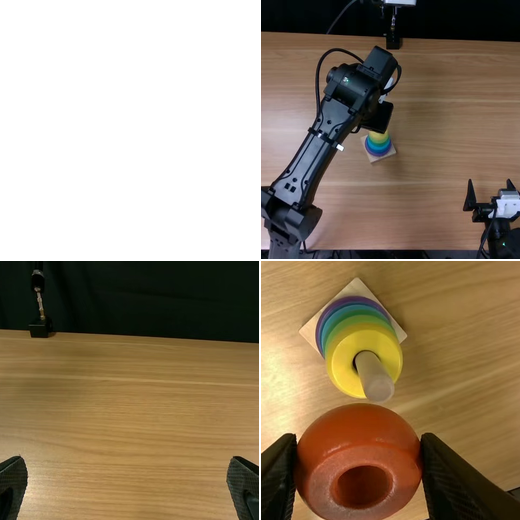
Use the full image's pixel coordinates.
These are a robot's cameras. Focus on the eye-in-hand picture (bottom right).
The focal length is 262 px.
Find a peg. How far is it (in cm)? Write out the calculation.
Position in the image: (373, 378)
Edges: (361, 381), (386, 370)
Apparent size = sqrt((386 - 361)^2 + (381 - 370)^2) = 27 px
Real size ≈ 1.3 cm
Depth = focal length * real size / apparent size = 262 * 1.3 / 27 = 12.6 cm
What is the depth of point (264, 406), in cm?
30.9
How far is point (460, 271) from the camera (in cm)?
28.9
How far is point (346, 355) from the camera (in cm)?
15.8
